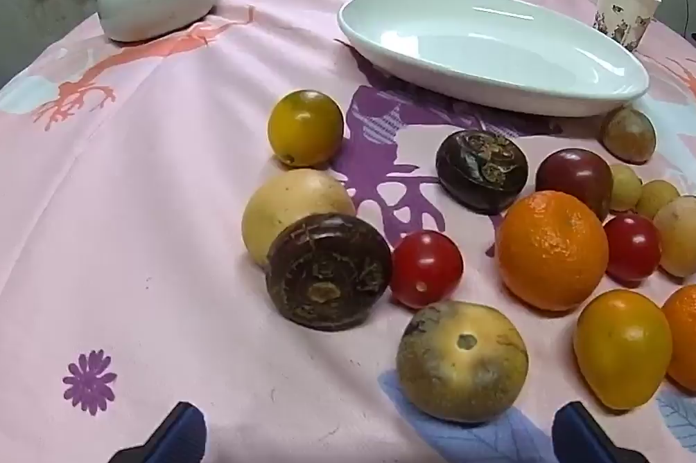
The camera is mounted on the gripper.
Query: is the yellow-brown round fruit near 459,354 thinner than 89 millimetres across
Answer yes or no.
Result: Yes
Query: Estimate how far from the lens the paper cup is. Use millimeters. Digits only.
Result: 312
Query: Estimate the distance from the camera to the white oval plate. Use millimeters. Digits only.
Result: 318
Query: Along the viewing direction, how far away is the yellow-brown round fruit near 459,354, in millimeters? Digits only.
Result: 121
